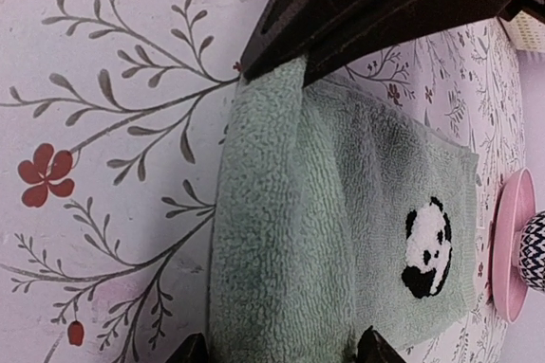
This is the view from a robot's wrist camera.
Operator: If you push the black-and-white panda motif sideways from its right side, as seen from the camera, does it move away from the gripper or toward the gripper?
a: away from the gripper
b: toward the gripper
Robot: b
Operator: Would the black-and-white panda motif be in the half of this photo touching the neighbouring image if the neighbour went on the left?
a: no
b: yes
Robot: a
